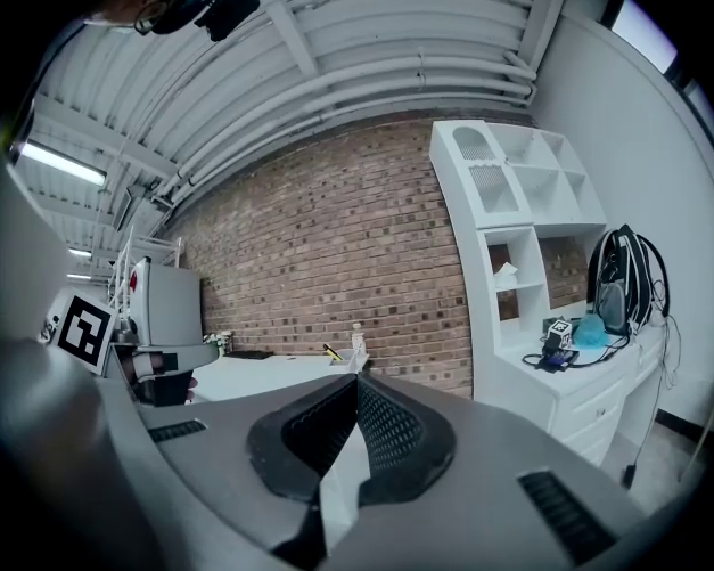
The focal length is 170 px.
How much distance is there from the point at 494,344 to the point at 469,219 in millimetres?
519

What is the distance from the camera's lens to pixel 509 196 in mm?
570

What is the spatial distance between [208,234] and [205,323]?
2.906 feet

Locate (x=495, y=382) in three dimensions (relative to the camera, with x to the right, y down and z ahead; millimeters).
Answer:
(543, 377, 509)

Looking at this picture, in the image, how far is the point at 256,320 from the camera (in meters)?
1.15

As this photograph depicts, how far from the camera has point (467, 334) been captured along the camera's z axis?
2.715ft

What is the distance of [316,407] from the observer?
0.215ft

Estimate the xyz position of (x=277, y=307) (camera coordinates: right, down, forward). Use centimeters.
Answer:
(-54.6, 14.7, 111.6)

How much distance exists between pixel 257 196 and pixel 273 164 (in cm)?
33.3

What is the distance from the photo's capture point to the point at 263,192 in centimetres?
126.0

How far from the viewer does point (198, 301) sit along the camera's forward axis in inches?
49.39

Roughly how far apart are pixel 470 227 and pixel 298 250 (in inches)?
39.10

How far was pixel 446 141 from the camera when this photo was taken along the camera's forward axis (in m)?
0.64

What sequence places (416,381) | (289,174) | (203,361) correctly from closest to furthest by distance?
1. (203,361)
2. (416,381)
3. (289,174)

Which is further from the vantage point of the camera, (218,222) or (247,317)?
(218,222)

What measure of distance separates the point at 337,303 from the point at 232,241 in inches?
44.00

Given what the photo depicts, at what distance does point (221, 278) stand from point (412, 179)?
5.536 feet

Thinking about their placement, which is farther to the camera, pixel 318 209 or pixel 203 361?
pixel 318 209

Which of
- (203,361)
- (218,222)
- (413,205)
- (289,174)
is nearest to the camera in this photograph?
(203,361)

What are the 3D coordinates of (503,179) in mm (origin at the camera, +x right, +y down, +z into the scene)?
(670, -490, 574)

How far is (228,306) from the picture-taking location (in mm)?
1239

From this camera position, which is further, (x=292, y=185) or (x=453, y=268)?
(x=292, y=185)

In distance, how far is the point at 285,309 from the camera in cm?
109.8
